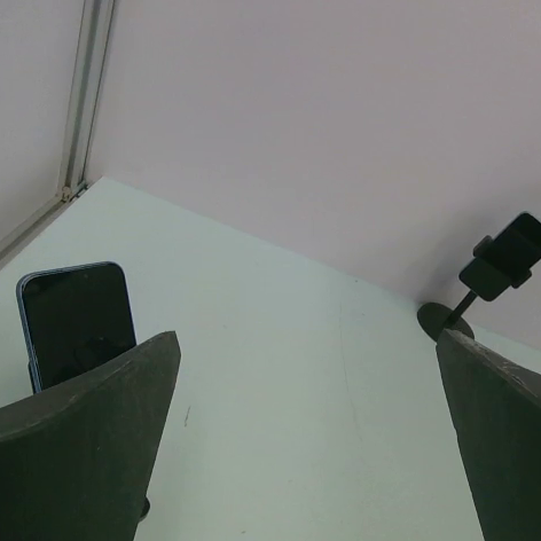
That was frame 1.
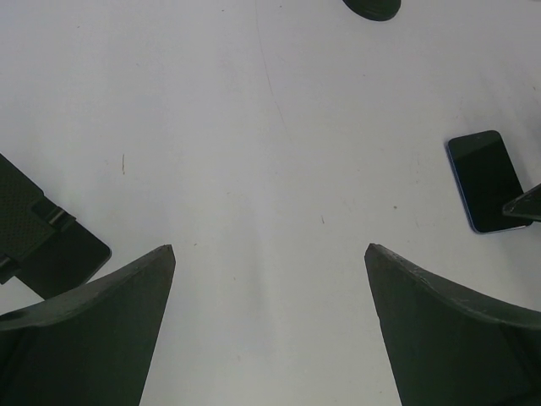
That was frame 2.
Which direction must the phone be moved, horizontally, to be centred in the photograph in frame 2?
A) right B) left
B
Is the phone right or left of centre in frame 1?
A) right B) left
B
